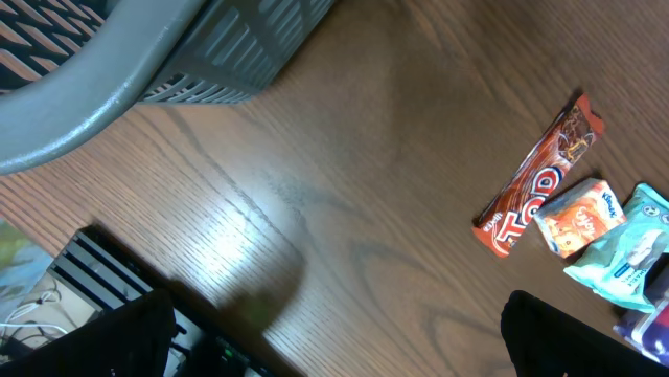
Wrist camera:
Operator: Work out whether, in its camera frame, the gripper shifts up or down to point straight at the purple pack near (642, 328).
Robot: down
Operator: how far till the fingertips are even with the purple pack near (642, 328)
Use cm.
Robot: 17.3 cm
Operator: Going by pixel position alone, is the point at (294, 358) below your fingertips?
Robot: yes
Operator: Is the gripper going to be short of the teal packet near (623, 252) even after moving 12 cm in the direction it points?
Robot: yes
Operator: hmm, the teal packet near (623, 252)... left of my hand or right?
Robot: right
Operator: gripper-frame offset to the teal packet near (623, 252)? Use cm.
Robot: 28.5 cm right; 13.1 cm down; 20.2 cm forward
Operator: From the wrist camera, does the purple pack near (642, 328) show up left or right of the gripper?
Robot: right
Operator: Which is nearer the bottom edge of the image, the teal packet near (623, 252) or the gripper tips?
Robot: the gripper tips
